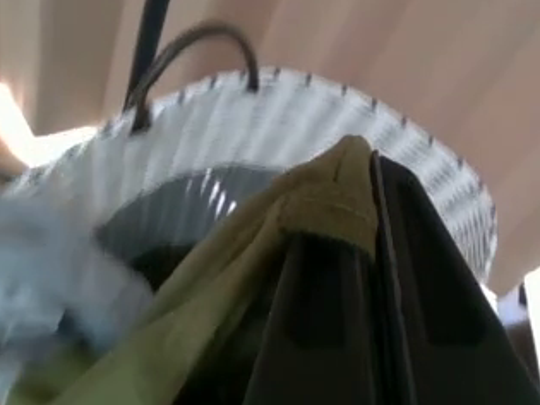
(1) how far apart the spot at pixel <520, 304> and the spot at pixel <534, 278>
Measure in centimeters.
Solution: It's about 7.6 centimeters.
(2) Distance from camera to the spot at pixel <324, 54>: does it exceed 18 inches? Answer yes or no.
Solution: yes
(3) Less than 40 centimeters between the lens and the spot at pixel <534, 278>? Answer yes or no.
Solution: no
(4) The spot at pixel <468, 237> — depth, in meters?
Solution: I'd estimate 0.623 meters.
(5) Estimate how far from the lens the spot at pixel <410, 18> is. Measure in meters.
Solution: The spot at pixel <410, 18> sits about 0.757 meters away.
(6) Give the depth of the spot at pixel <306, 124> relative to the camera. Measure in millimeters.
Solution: Roughly 652 millimeters.
